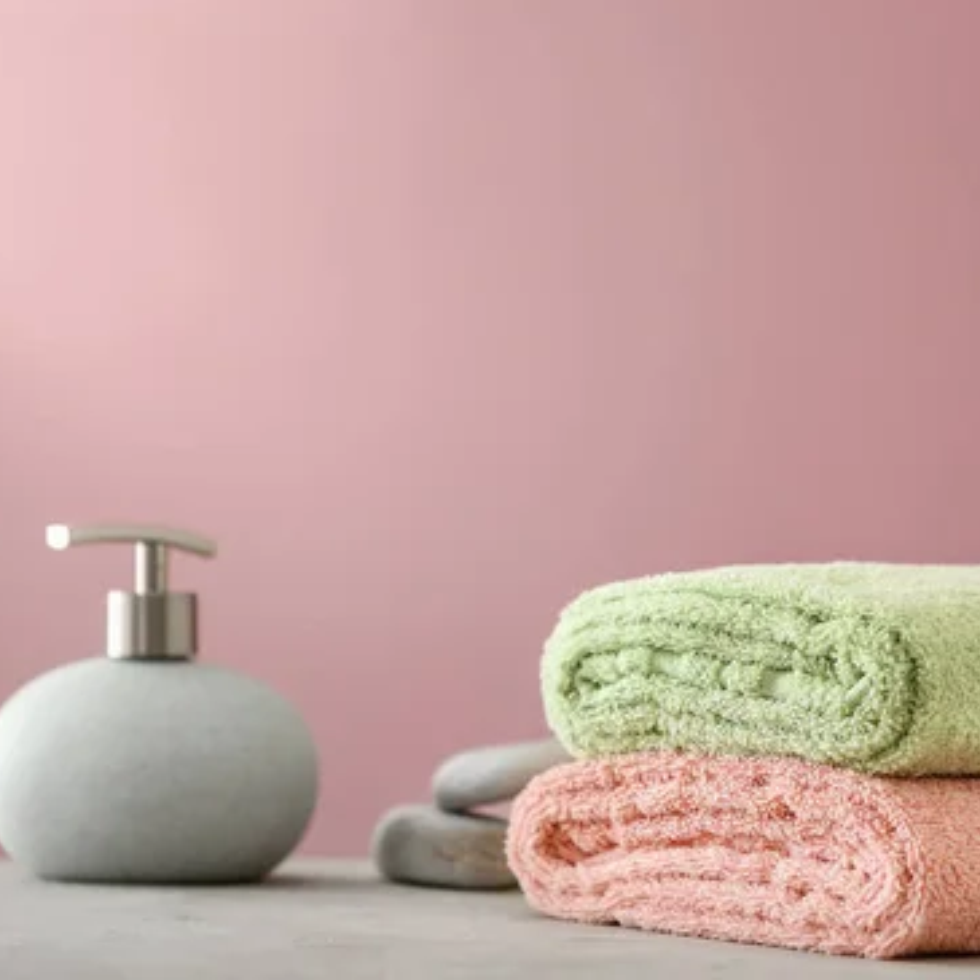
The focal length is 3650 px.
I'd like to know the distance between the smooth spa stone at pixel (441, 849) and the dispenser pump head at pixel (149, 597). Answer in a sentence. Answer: I get 13 centimetres.
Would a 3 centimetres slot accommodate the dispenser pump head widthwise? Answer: No.
